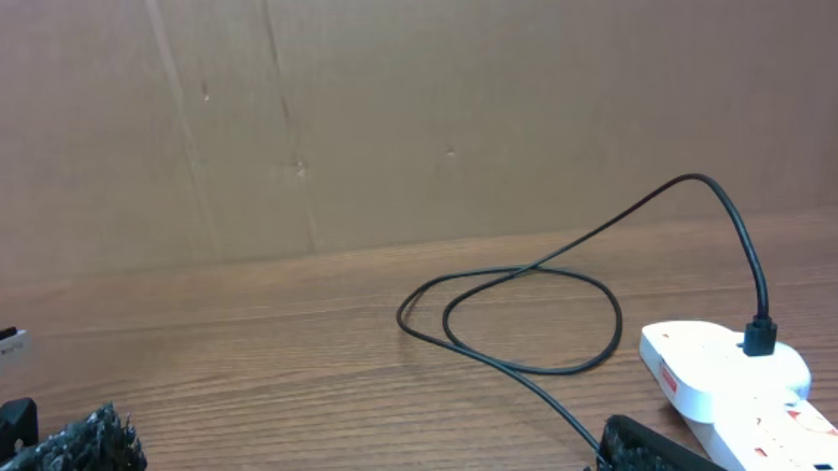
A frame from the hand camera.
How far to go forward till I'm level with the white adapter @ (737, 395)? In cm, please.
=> 14.2cm
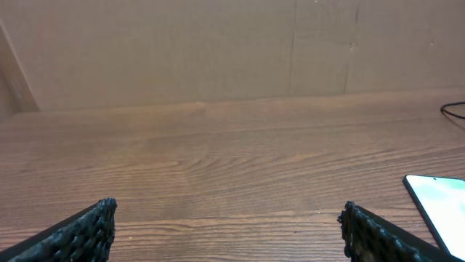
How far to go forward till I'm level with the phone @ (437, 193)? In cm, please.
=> 16.5cm
